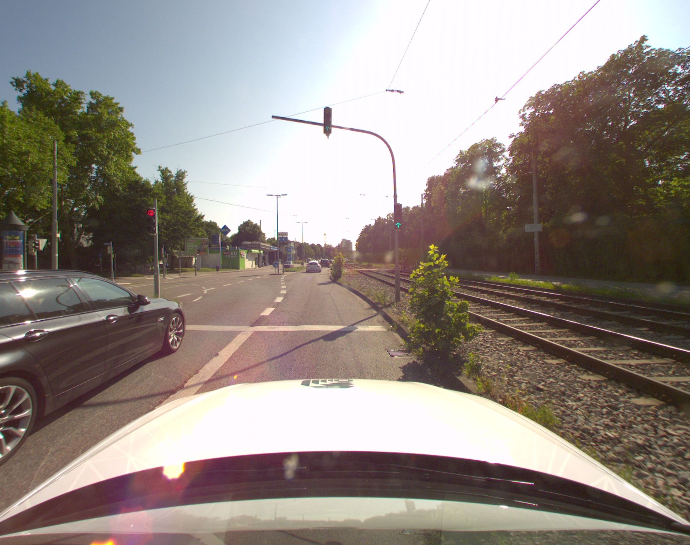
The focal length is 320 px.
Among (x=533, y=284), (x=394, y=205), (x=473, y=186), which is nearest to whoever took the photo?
(x=394, y=205)

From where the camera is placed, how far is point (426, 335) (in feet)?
16.8

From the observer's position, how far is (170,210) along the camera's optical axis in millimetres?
51542

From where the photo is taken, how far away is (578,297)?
38.9 ft

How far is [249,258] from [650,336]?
6583 centimetres

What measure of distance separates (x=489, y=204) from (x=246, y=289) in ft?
95.7

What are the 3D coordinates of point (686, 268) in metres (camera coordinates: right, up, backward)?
(13.40, 0.17, -13.62)

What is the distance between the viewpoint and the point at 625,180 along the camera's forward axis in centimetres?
1804

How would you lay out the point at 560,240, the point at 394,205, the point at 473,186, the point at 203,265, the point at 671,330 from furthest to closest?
the point at 203,265 > the point at 473,186 > the point at 560,240 > the point at 394,205 > the point at 671,330

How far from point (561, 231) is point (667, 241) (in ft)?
17.4

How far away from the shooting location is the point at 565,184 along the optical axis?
19.6m

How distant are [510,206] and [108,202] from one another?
162 ft

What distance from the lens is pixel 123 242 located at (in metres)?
42.8

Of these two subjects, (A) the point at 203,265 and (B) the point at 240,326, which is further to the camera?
(A) the point at 203,265

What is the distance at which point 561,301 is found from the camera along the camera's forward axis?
447 inches

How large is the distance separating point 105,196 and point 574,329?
52.1m

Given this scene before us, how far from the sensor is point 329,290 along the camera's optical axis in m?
15.9

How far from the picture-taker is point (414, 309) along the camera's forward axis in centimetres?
504

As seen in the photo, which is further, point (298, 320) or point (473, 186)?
point (473, 186)

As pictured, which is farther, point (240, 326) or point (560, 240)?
point (560, 240)

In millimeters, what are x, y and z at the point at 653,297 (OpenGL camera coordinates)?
(9617, -752, -10785)

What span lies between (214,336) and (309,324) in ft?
7.06

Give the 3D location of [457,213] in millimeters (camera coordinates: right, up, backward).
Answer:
(13457, 7222, -39685)
